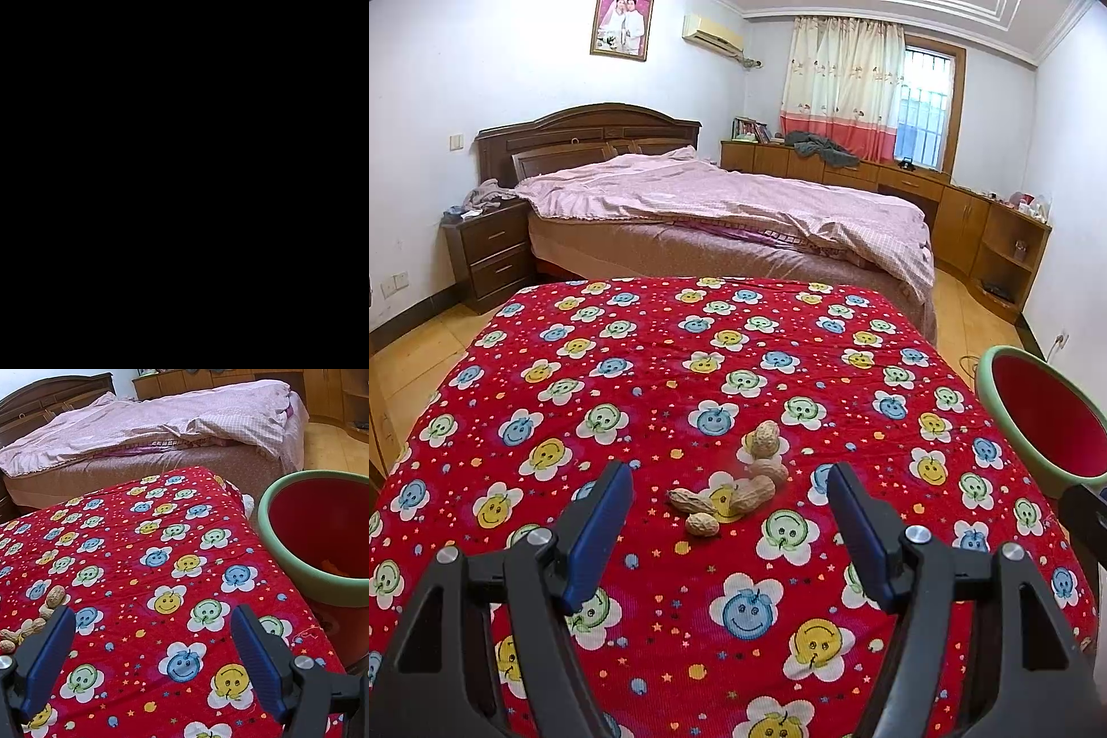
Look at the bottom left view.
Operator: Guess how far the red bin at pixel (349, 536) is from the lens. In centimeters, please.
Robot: Approx. 40.4 cm.
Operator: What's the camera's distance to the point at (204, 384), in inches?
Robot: Approx. 113.3 in.
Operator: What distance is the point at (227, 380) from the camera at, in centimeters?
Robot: Approx. 273.1 cm.
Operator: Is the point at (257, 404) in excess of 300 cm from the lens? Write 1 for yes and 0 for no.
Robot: 0
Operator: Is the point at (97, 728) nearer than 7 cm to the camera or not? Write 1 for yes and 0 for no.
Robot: 0
